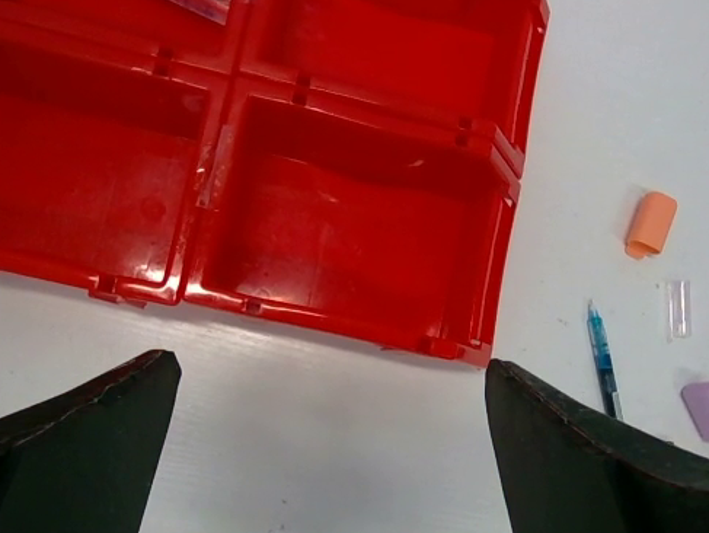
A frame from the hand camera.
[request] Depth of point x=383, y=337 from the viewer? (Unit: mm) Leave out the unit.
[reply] 289
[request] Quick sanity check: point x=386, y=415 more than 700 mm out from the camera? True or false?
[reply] false
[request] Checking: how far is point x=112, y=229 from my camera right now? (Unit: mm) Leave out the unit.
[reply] 351
